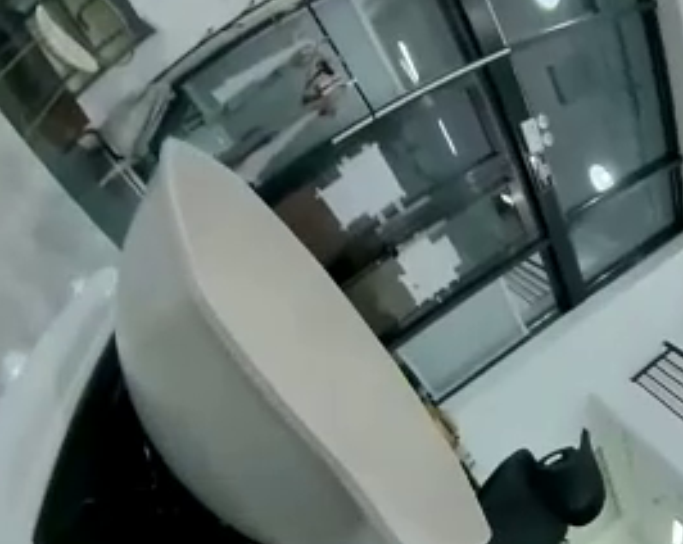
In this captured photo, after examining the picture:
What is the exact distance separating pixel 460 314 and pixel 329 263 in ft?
4.00

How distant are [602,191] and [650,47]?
1485mm

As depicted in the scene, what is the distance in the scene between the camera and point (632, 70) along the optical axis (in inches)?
113.75

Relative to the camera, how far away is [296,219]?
2.91 meters

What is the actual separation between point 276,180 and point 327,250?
1.928ft

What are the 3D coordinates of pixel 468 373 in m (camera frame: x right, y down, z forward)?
(1.185, 0.955, 3.551)

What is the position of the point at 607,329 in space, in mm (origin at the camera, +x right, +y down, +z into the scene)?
(2645, 464, 3311)

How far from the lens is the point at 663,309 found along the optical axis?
3.35 metres

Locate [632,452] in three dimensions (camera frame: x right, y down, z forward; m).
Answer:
(3.241, 1.977, 3.214)

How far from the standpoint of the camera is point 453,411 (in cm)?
334.4

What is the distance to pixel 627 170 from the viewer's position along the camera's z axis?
319.0 cm

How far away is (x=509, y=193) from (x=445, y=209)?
0.56 meters

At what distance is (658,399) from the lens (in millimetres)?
3096

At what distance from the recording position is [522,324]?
3492 millimetres

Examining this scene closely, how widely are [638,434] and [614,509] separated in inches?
113.85

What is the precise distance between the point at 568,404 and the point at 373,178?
3.06 metres

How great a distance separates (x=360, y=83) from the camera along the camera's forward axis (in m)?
2.72

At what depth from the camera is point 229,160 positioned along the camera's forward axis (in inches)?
91.58
